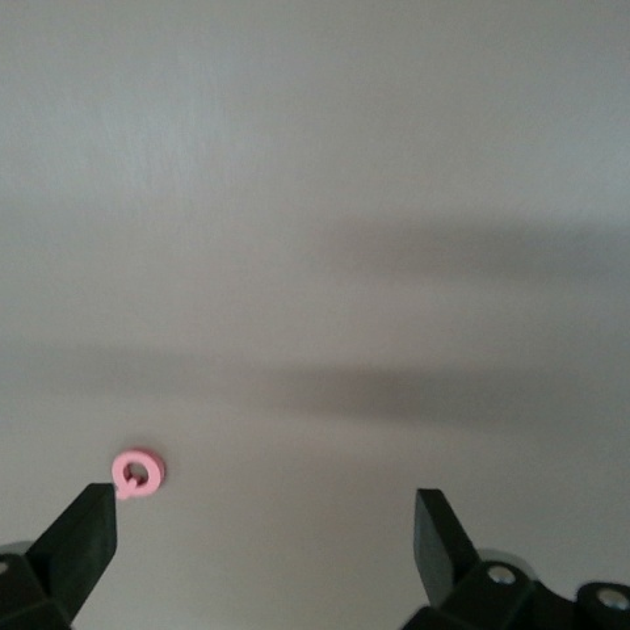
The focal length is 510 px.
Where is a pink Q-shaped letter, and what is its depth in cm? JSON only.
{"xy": [131, 484], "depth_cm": 32.4}
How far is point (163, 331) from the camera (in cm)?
30.5
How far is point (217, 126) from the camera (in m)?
0.274
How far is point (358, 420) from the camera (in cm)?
31.1
